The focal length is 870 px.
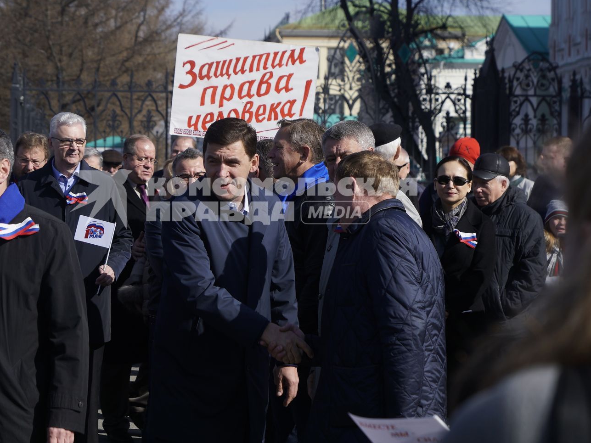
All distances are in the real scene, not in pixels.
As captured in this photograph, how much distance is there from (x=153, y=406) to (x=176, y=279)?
0.61 meters

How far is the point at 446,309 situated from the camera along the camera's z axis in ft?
17.9

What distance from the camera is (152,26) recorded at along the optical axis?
27.9 m

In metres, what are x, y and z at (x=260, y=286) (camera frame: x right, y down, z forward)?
(-0.17, 0.30, 4.07)

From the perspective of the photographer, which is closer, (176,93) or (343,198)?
(343,198)

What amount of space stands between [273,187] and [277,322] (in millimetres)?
1495

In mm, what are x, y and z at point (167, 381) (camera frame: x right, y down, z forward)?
(-581, 729, 3938)

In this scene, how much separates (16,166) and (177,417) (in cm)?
406

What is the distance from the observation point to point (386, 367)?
11.7 ft

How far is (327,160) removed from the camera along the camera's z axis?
5163mm

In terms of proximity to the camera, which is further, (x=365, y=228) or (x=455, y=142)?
(x=455, y=142)

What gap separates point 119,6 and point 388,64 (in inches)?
585

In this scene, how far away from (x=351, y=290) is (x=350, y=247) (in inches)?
8.5

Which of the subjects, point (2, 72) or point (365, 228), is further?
point (2, 72)

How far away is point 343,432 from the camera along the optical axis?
3661 mm

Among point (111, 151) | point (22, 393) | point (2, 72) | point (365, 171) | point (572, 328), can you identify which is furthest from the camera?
point (2, 72)

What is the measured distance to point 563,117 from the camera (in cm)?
3307

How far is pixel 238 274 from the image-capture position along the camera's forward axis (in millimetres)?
4045

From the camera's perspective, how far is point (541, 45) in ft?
155

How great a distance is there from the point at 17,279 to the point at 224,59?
14.9 ft

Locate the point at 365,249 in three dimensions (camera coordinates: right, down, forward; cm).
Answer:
(29, 12, 369)

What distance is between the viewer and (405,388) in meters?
3.53

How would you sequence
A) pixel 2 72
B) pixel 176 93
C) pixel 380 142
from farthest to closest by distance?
pixel 2 72 > pixel 176 93 > pixel 380 142
